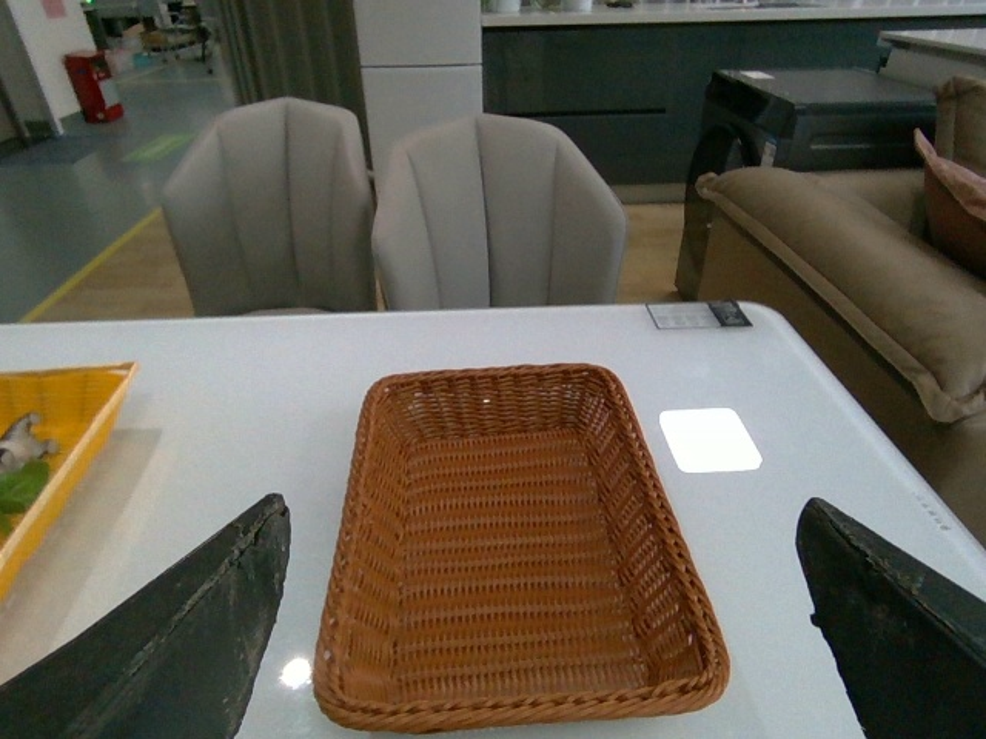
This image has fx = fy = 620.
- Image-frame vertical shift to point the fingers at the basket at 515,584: Down.
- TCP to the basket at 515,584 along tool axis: 25.2 centimetres.
